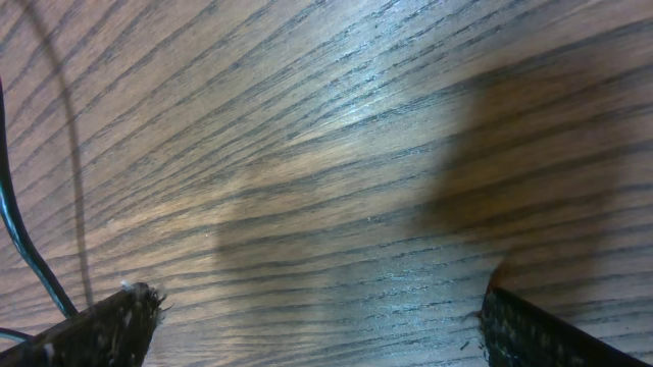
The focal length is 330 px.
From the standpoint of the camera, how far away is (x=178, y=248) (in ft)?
0.429

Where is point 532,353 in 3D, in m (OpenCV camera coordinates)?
(0.048, 0.040, 0.076)

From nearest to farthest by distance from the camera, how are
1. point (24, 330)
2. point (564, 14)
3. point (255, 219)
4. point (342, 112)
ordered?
point (564, 14), point (342, 112), point (255, 219), point (24, 330)

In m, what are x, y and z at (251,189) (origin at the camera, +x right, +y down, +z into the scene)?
(-0.024, 0.002, 0.111)

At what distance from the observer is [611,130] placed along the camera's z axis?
2.93 inches

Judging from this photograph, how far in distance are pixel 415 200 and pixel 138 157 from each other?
10.1 cm

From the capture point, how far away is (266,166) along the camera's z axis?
0.106 metres

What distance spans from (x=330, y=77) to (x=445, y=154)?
0.123 ft

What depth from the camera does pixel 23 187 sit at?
0.499 ft

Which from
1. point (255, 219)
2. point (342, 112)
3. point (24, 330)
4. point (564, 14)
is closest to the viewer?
point (564, 14)

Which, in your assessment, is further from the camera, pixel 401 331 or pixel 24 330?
pixel 24 330

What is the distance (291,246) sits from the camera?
113mm

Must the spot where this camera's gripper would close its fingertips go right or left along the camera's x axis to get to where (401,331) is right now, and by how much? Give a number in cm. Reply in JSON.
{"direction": "right", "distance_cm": 2.6}

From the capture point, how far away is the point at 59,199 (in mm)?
146

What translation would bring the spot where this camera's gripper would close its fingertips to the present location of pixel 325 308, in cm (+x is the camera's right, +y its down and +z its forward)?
(0.1, 0.9, 2.1)

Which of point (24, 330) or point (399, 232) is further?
point (24, 330)

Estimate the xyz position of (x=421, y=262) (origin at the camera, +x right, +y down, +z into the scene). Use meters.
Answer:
(0.029, 0.024, 0.099)

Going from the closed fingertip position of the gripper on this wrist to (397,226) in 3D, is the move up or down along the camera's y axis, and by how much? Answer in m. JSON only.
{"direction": "up", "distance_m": 0.022}

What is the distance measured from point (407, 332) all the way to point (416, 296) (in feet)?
0.048

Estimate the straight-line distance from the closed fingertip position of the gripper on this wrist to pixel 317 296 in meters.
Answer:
0.021

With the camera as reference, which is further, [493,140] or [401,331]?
[401,331]

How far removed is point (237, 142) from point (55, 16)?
82 millimetres

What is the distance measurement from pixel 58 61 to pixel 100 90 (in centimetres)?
2.1

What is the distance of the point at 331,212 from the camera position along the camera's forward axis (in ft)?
0.340

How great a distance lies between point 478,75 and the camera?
0.080m

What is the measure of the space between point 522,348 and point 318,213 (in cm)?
6.4

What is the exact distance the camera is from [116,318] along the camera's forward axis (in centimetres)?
7.5
